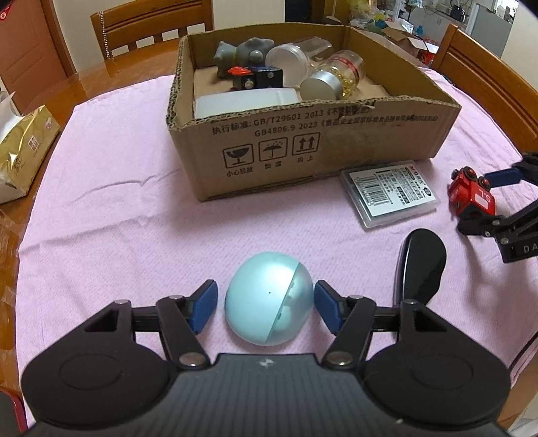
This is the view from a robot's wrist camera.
Going straight from the cardboard box near (277, 146) to the pale blue egg-shaped case near (269, 294) covers 0.097 m.
The photo places the pale blue egg-shaped case at a depth of 0.129 m.
The true width of the pale blue egg-shaped case is 0.048 m.
The cardboard box near (277, 146) sits 0.163 m from the camera.
